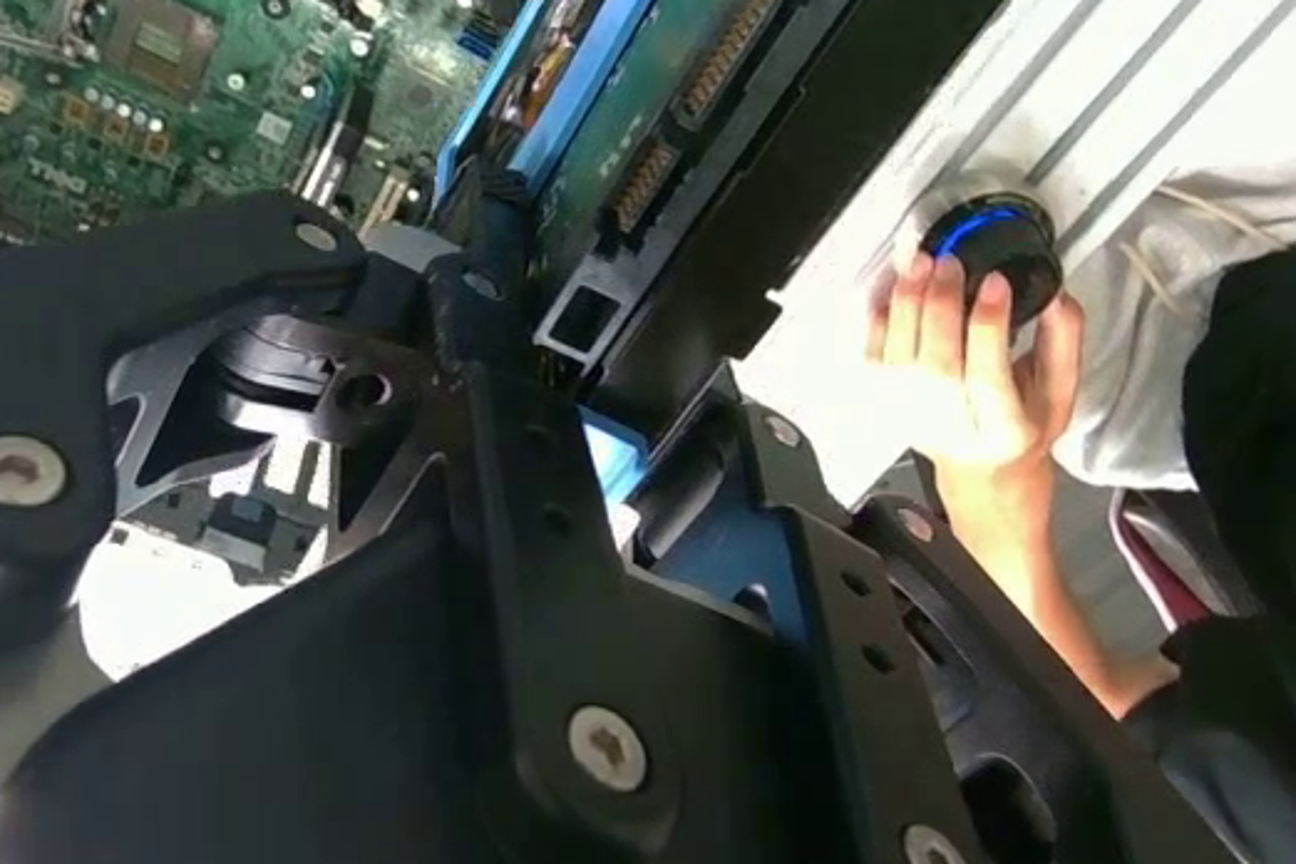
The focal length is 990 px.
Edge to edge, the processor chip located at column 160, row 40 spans 4 centimeters.
